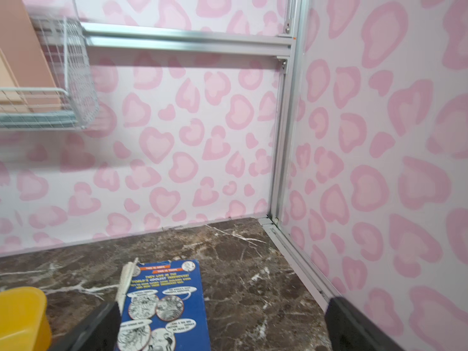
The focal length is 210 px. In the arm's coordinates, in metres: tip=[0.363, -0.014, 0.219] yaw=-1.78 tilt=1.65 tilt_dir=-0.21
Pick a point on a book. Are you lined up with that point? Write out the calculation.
Book: pixel (160, 313)
Spot straight below the gripper: below the picture
Error right in the picture ≈ -0.086 m
Error up in the picture ≈ 0.141 m
Picture right, in the arm's axes = (cos(yaw), sin(yaw)) = (cos(-1.78), sin(-1.78)) = (-0.208, -0.978)
Picture up, in the arm's axes = (-sin(yaw), cos(yaw)) = (0.978, -0.208)
Move = error right × picture right + error up × picture up = -0.086 × (-0.208, -0.978) + 0.141 × (0.978, -0.208) = (0.156, 0.055) m
Target = tip + move = (0.363, -0.014) + (0.156, 0.055) = (0.519, 0.041) m
Distance to move = √(0.156² + 0.055²) = 0.165 m
Lined up (within 0.02 m)? 0.165 ≥ 0.02, so no
